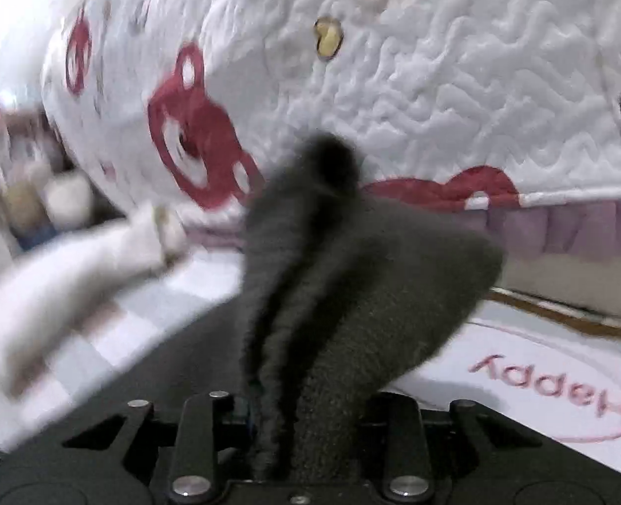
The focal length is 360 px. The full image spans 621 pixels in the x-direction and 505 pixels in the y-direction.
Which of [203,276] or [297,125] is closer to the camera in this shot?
[297,125]

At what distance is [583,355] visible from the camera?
22.6cm

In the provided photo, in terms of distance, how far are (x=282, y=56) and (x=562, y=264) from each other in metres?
0.33

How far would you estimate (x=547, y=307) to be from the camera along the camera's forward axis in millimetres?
282

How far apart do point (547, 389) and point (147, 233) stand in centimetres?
51.8

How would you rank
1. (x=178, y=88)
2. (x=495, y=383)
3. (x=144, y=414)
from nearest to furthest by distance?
(x=144, y=414) < (x=495, y=383) < (x=178, y=88)

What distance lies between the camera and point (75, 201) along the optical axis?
0.68 metres

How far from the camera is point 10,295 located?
0.39 metres

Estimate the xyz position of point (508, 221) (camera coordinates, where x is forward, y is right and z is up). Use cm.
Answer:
(28.1, 16.9, 3.1)

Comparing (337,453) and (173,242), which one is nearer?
(337,453)

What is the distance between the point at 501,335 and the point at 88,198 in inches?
31.77

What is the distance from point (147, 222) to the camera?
0.50 meters

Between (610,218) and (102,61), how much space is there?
78.4 centimetres

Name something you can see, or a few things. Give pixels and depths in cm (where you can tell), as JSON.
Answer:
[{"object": "white cloth", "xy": [55, 309], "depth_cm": 40.2}, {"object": "bed sheet", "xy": [549, 398], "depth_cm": 20.7}, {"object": "purple frill", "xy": [598, 230], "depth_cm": 22.1}, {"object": "dark grey garment", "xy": [351, 299]}, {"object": "quilt", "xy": [450, 77], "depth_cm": 25.3}]

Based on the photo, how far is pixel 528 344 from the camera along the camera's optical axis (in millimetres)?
256

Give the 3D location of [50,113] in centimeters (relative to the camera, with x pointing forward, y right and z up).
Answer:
(74.1, -68.4, 39.8)

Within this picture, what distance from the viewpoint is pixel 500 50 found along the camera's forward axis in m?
0.22

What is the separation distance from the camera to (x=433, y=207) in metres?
0.33
